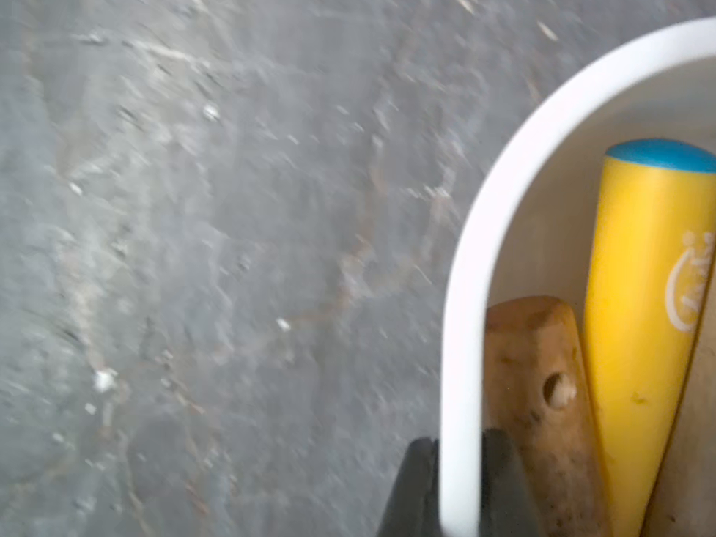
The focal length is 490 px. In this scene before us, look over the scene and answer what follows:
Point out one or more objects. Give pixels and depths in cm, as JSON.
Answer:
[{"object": "drilled wooden handle", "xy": [541, 401], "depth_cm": 10.2}]

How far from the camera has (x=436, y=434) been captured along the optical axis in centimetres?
14.5

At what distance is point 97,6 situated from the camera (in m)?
0.14

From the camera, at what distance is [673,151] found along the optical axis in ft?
0.30

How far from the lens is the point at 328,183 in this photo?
0.464ft

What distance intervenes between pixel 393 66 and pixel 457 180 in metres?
0.04

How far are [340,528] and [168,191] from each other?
0.10m

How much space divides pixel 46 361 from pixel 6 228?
0.114ft

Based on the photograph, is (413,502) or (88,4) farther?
(88,4)

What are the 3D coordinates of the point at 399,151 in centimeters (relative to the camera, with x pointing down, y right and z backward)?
(-3.1, 1.2, -13.8)

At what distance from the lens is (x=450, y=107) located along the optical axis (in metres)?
0.14

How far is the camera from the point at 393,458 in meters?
0.15

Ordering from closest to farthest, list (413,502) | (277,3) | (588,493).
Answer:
(413,502) → (588,493) → (277,3)

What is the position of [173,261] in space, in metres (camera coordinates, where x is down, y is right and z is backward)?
(-0.003, -0.048, -0.148)

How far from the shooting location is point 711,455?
110 millimetres

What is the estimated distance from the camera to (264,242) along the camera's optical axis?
0.475 ft

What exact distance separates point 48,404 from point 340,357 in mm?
77

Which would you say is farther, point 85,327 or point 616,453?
point 85,327
